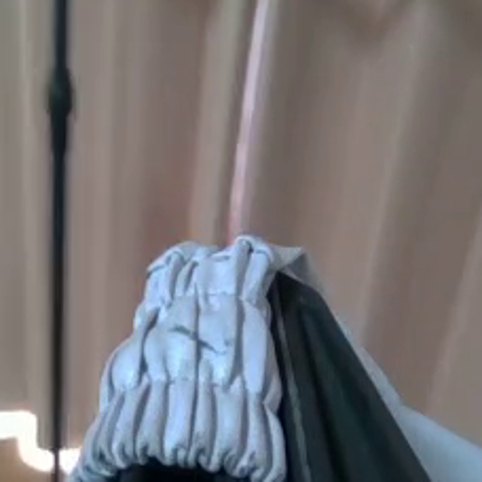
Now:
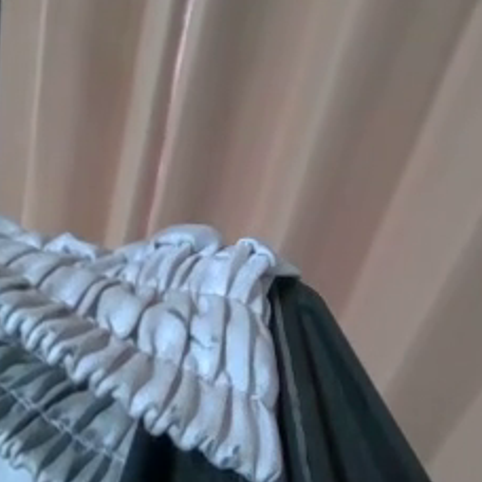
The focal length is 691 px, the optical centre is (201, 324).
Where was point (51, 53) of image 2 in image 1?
[115, 210]
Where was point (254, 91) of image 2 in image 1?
[311, 217]
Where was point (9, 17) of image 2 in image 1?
[75, 183]
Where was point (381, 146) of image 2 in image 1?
[441, 250]
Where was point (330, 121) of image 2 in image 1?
[388, 233]
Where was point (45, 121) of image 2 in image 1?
[111, 272]
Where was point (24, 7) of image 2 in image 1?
[88, 172]
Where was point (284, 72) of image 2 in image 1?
[338, 195]
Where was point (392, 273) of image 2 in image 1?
[472, 371]
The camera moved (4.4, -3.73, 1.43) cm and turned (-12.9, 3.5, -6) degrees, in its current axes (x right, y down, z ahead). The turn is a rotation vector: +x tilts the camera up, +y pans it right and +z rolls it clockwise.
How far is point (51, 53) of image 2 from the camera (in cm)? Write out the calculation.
Match in image 1: (115, 210)
Lens distortion: small
Corrected for the turn = (115, 210) rotated by (12.9, -3.5, 6) degrees = (86, 28)
Shift in x = 86 − 51 = 35 px
Pixels from centre = 86 − 201 = -115 px
Depth = (focal length × move right − pixels from centre × move ahead) ÷ shift = (691 × 4.4 − (-115) × 1.43) ÷ 35 = (3040.4 − (-164.45)) ÷ 35 = 3204.85 ÷ 35 = 91.6 cm
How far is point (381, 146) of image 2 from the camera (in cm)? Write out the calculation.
Match in image 1: (441, 250)
Lens distortion: small
Corrected for the turn = (441, 250) rotated by (12.9, -3.5, 6) degrees = (419, 114)
Shift in x = 419 − 381 = 38 px
Pixels from centre = 419 − 201 = 218 px
Depth = (focal length × move right − pixels from centre × move ahead) ÷ shift = (691 × 4.4 − 218 × 1.43) ÷ 38 = (3040.4 − 311.74) ÷ 38 = 2728.66 ÷ 38 = 71.8 cm
